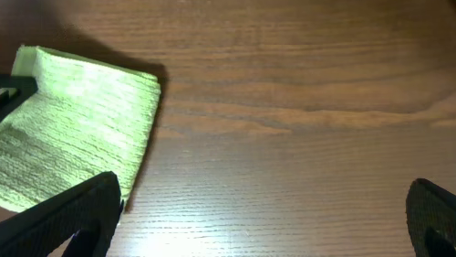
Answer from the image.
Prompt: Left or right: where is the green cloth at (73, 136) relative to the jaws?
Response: Left for the green cloth at (73, 136).

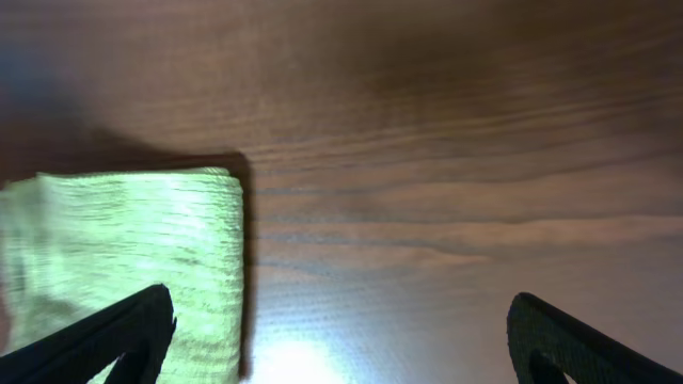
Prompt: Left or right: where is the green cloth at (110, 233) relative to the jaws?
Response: Left for the green cloth at (110, 233).

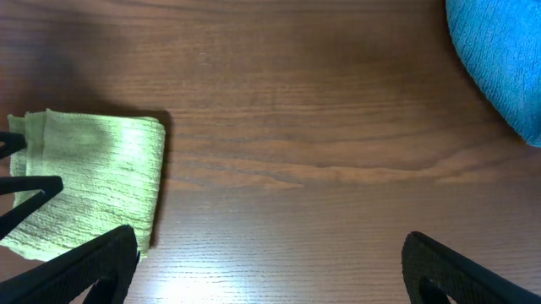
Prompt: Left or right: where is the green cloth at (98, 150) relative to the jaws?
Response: Left for the green cloth at (98, 150).

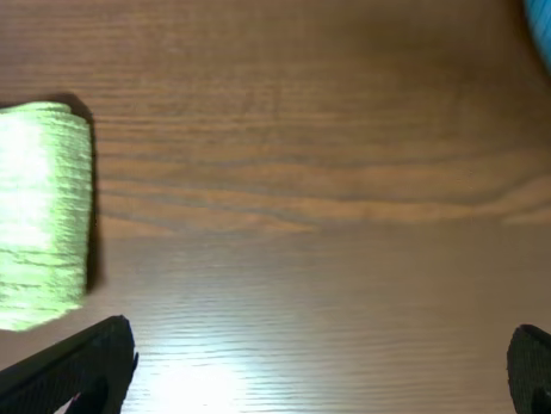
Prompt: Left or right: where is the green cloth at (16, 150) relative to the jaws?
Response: Left for the green cloth at (16, 150).

